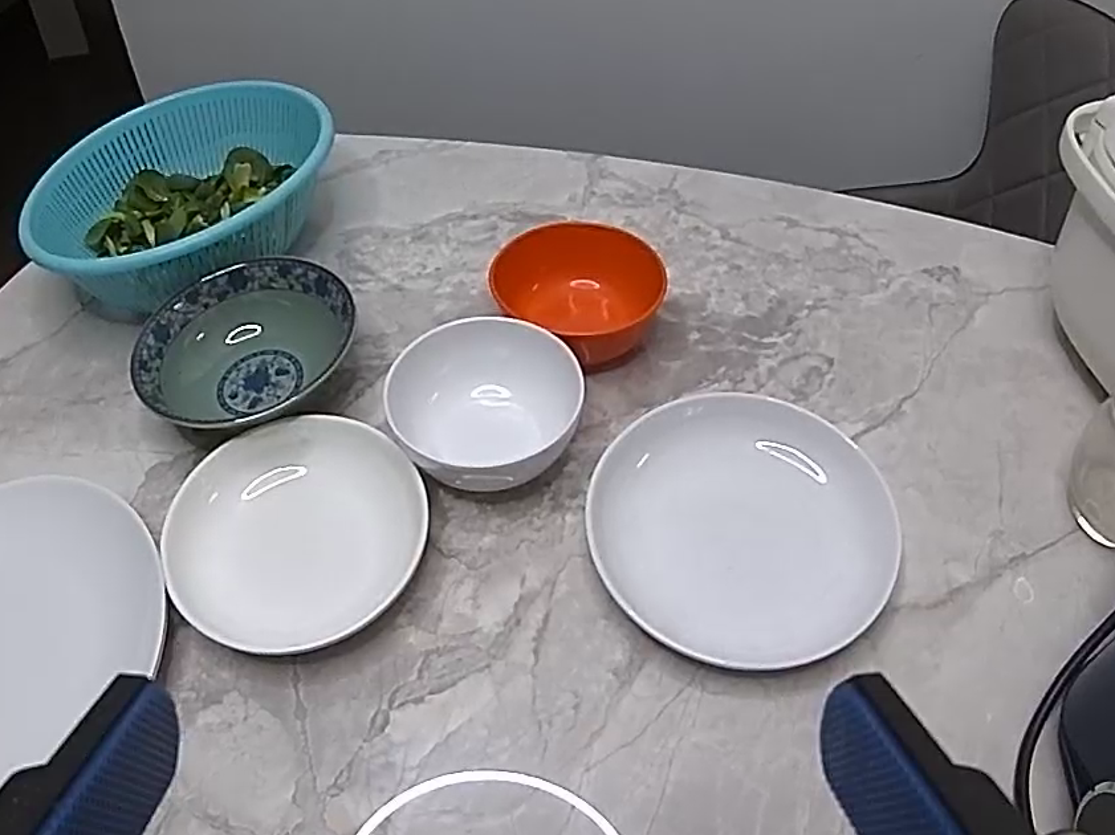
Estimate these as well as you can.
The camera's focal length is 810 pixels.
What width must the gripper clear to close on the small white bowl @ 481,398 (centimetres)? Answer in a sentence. A gripper closing on the small white bowl @ 481,398 needs an opening of about 11.6 cm.
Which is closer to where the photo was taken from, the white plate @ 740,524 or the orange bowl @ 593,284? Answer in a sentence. The white plate @ 740,524 and the orange bowl @ 593,284 differ in depth, and the closer of them is the white plate.
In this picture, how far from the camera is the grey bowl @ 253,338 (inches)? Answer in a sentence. The distance between the lens and the grey bowl @ 253,338 is 21.1 in.
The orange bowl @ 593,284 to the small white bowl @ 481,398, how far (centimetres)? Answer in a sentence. As the crow flies, the orange bowl @ 593,284 to the small white bowl @ 481,398 is 11.7 cm.
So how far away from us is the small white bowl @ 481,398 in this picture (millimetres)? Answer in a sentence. The small white bowl @ 481,398 is at a depth of 505 mm.
